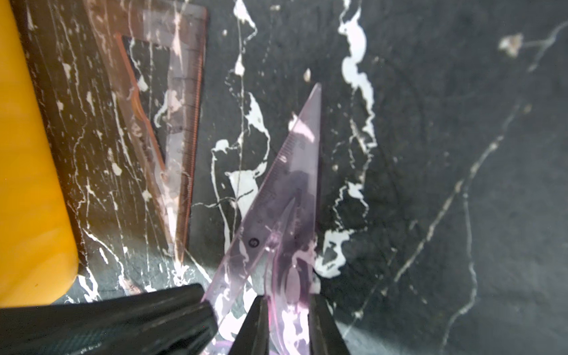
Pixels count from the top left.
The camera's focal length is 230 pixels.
Relative to the camera, the spot at x=332, y=218 sits at a depth of 8.5 cm.
The camera sees the spot at x=134, y=197 at a depth of 12.5 cm.
Going straight from the spot at x=245, y=163 to the spot at x=134, y=197 covers 7.5 cm.
